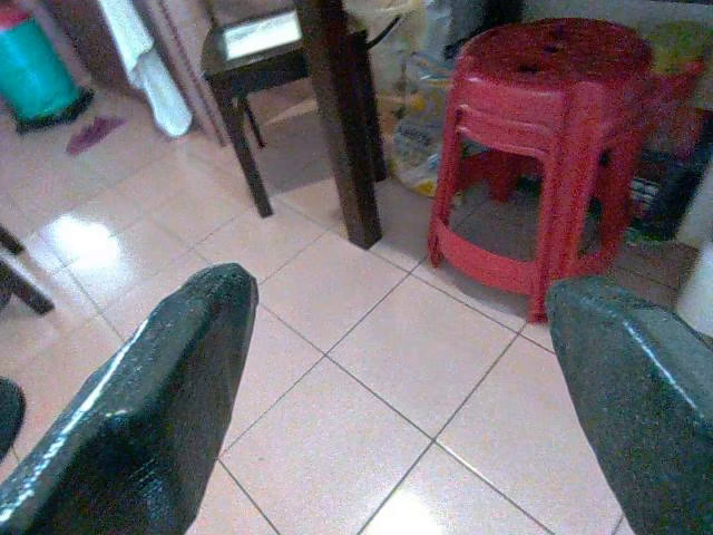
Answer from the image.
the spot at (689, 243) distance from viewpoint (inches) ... 38.6
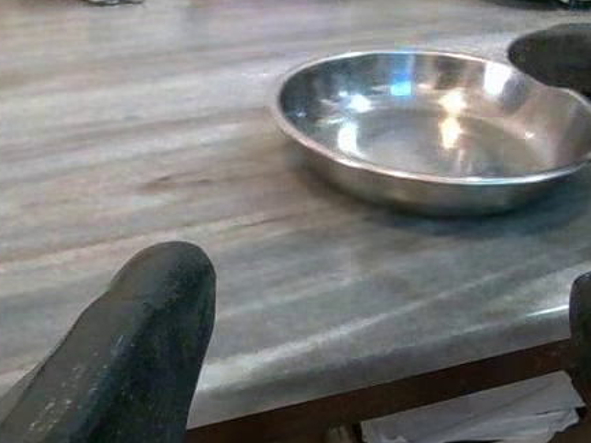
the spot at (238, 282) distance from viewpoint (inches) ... 7.6
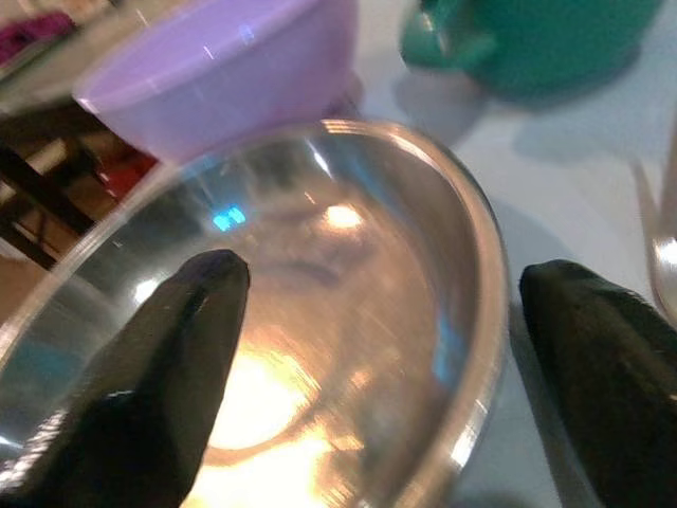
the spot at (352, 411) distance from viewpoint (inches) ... 4.4
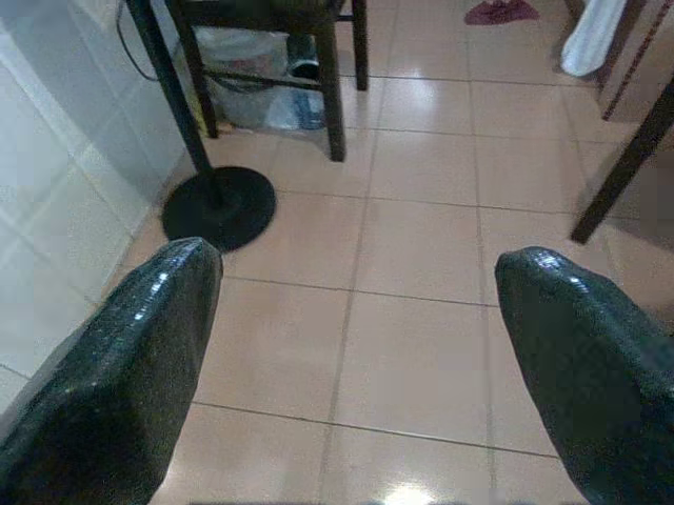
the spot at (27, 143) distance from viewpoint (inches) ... 29.1
